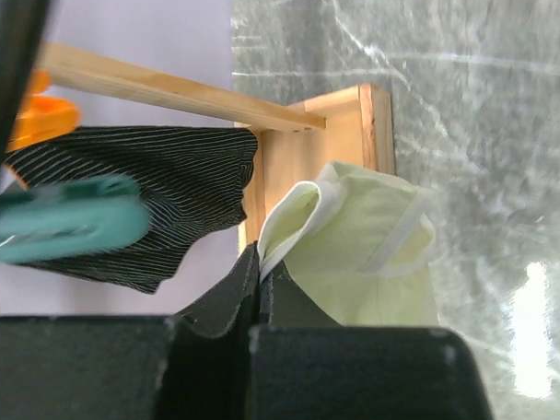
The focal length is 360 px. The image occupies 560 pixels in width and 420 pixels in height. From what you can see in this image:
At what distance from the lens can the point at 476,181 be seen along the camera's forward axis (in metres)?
0.39

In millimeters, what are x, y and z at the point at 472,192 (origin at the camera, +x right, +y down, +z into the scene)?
(213, -19, 395)

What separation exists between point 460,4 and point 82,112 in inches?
18.80

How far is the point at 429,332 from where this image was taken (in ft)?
0.11

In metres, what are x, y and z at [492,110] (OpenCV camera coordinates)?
(0.226, -0.105, 0.381)

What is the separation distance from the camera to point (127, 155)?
12.16 inches

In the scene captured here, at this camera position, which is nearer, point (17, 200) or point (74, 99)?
point (17, 200)

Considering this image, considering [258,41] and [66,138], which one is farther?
[258,41]

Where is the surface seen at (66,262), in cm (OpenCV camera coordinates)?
(-22.2, 5.5, 37.2)

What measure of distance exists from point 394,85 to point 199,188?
0.27m

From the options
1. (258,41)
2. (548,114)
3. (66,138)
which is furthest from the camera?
(258,41)

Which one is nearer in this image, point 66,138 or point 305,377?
point 305,377

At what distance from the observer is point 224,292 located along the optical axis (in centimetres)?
9.5

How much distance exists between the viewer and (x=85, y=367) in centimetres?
3.1

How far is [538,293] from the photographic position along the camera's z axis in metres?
0.36

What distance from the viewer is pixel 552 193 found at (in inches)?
13.73

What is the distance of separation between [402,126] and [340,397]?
1.500 ft

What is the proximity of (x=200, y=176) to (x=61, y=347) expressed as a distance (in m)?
0.37

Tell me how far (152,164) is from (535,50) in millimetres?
390

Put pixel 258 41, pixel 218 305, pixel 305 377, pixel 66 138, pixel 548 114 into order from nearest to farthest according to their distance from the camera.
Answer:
pixel 305 377 < pixel 218 305 < pixel 66 138 < pixel 548 114 < pixel 258 41

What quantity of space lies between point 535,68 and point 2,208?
0.44 meters

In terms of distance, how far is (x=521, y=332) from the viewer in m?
0.37

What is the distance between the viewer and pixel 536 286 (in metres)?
0.36
